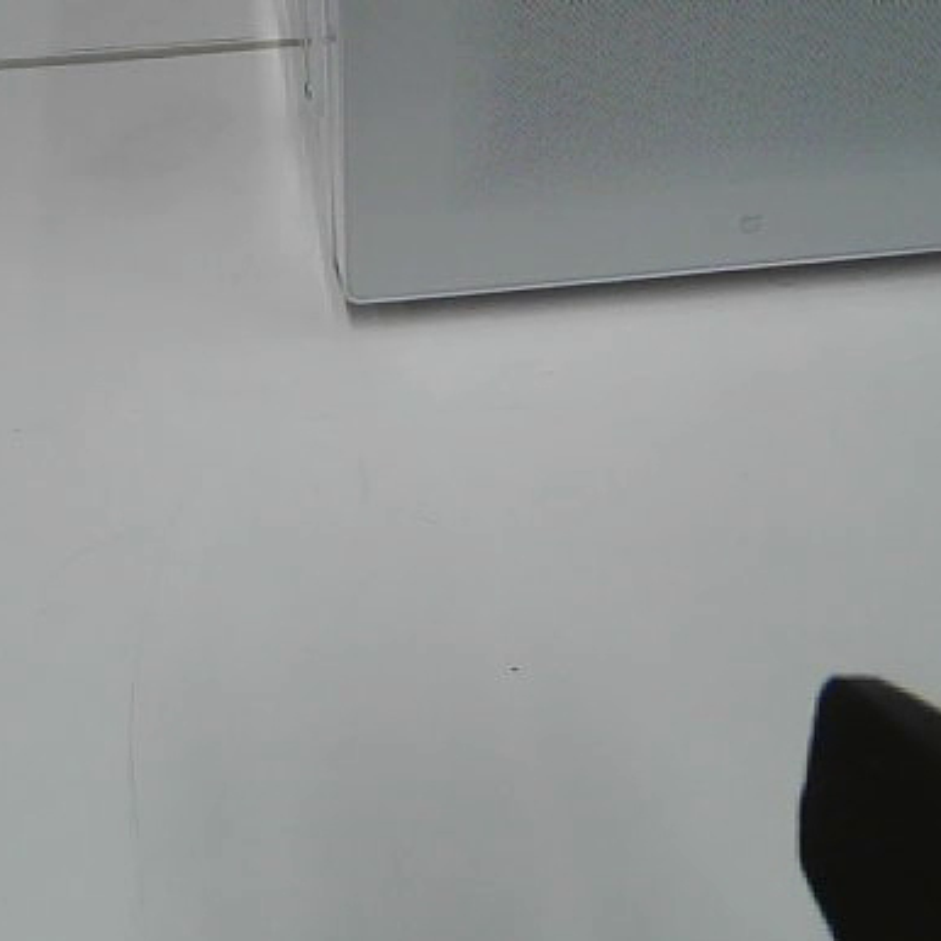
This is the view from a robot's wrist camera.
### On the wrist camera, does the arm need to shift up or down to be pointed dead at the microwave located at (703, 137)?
Up in the wrist-cam view.

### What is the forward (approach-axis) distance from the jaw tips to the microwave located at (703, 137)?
I'd say 0.41 metres.

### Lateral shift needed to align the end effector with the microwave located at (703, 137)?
Should be 0.16 metres right.

